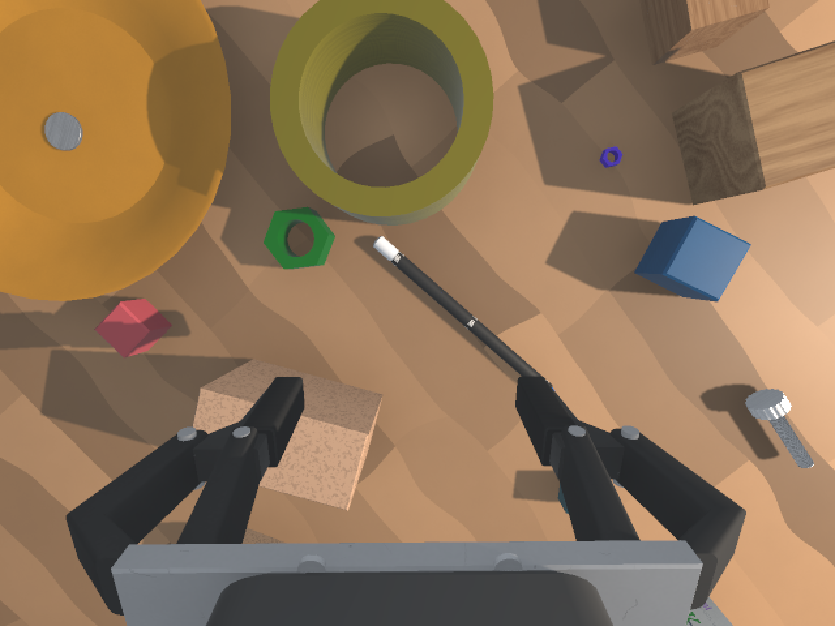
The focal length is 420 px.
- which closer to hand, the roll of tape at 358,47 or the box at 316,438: The box.
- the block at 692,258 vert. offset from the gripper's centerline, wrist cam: 3.6 cm up.
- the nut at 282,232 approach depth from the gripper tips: 10.4 cm.
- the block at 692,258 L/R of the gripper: Right.
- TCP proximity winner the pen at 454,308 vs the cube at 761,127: The pen.
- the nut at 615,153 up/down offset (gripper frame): 8.8 cm up.
